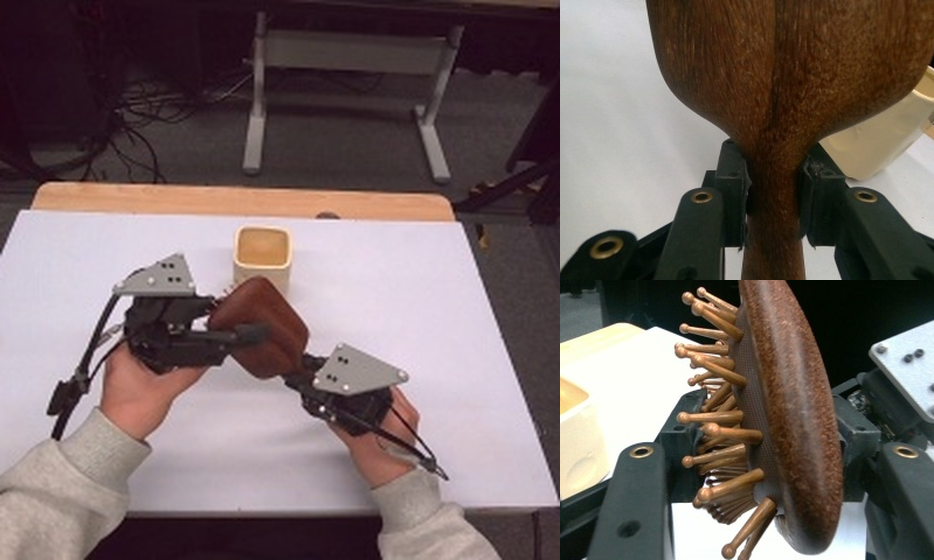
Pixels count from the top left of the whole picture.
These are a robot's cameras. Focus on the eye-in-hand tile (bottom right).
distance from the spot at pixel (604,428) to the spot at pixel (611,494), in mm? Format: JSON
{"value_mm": 314}

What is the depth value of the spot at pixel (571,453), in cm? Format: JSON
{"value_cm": 21.1}

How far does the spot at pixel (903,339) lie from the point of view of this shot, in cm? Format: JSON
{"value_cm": 14.7}

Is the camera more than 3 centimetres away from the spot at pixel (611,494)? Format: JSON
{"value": true}

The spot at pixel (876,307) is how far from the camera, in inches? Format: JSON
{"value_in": 27.2}

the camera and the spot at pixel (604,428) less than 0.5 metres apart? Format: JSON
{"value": true}

